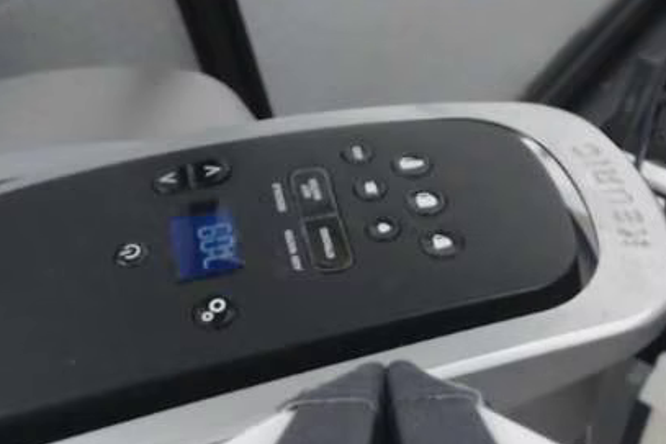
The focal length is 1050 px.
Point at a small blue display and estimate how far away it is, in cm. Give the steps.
Position in the image: (205, 236)
Edge pixels: (174, 247), (237, 235)
Span in pixels = sqrt((237 - 174)^2 + (247 - 235)^2) = 64 px
Real span: about 1.6 cm
Depth = focal length * real span / span in pixels = 1050 * 1.6 / 64 = 26.2 cm
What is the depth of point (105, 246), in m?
0.267
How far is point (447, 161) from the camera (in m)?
0.283
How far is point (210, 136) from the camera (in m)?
0.297
